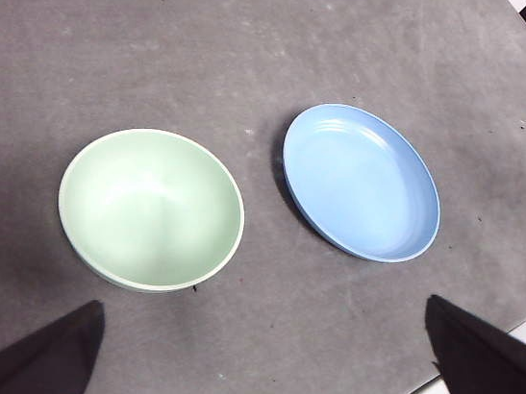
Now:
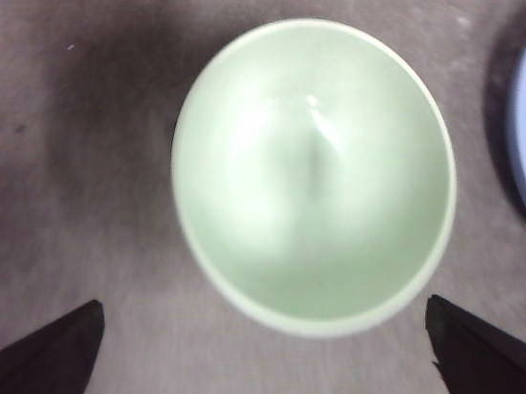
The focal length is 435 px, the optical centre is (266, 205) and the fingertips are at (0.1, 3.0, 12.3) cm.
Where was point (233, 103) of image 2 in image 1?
[97, 179]
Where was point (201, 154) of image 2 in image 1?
[80, 210]
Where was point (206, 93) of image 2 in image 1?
[77, 171]
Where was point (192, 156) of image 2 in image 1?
[73, 209]
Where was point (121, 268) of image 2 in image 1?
[32, 298]
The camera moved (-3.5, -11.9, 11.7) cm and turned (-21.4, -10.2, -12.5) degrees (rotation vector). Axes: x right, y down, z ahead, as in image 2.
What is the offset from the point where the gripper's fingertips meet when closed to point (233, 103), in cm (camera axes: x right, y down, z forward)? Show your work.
Same point in image 1: (97, 179)
Lens distortion: small
Without the rotation = (97, 179) rotated by (21.4, 10.2, 12.5) degrees = (196, -21)
Shift in y = -21 − 103 = -124 px
Pixels from centre = -21 − 205 = -226 px
Depth = (focal length × move down − pixels from centre × move ahead) ÷ shift = (435 × (-11.9) − (-226) × 11.7) ÷ (-124) = (-5176.5 − (-2644.2)) ÷ (-124) = -2532.3 ÷ (-124) = 20.4 cm
Right of the camera = (x − centre x) × depth ÷ focal length = (233 − 266) × 20.4 ÷ 435 = -1.5 cm
Down from the camera = (y − centre y) × depth ÷ focal length = (103 − 205) × 20.4 ÷ 435 = -4.8 cm
Offset = (right, down, depth) − fingertips = (-1.5, -4.8, 20.4) − (0.1, 3.0, 12.3) = (-1.6, -7.8, 8.1) cm
Would closing now pinch that exact spot? no
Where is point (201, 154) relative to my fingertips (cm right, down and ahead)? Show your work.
Same point in image 1: (80, 210)
Lens distortion: small
Without the rotation = (80, 210) rotated by (21.4, 10.2, 12.5) degrees = (176, 12)
Shift in y = 12 − 154 = -142 px
Pixels from centre = 12 − 205 = -193 px
Depth = (focal length × move down − pixels from centre × move ahead) ÷ shift = (435 × (-11.9) − (-193) × 11.7) ÷ (-142) = (-5176.5 − (-2258.1)) ÷ (-142) = -2918.4 ÷ (-142) = 20.6 cm
Right of the camera = (x − centre x) × depth ÷ focal length = (201 − 266) × 20.6 ÷ 435 = -3.1 cm
Down from the camera = (y − centre y) × depth ÷ focal length = (154 − 205) × 20.6 ÷ 435 = -2.4 cm
Offset = (right, down, depth) − fingertips = (-3.1, -2.4, 20.6) − (0.1, 3.0, 12.3) = (-3.2, -5.4, 8.3) cm
Would closing now pinch that exact spot? no
